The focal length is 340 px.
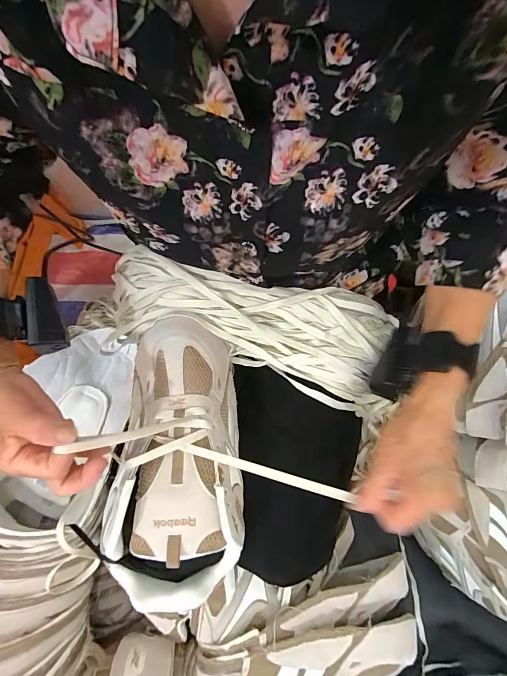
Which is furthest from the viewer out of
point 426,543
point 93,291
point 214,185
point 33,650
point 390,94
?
point 93,291

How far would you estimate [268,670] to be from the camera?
345 mm

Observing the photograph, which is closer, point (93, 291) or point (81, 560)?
point (81, 560)

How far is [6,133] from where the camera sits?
0.254 metres

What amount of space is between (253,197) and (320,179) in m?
0.047

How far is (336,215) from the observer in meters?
0.240

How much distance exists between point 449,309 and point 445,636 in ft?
1.963

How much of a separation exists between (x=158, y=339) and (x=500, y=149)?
0.314m

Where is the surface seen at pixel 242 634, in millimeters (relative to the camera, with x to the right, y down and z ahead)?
(-12, 314, 365)

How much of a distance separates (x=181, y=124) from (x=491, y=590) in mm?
647

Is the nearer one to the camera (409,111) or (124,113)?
(409,111)

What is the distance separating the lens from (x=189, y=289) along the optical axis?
359 mm

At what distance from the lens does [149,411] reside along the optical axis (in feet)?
1.159

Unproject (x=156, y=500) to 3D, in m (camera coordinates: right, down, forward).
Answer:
(-0.088, 0.148, 0.313)

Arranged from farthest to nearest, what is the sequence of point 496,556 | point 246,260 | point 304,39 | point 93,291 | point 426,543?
point 93,291 > point 426,543 > point 496,556 > point 246,260 > point 304,39

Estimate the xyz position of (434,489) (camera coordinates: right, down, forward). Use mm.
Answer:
(135, 113, 256)

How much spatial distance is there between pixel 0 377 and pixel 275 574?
0.315 meters

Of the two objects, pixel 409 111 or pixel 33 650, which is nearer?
pixel 409 111

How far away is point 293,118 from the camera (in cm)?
19.5

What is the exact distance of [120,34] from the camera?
0.131 metres

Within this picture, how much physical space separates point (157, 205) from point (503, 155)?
230 millimetres

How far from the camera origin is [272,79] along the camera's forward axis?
0.178 meters

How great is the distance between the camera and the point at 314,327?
367mm
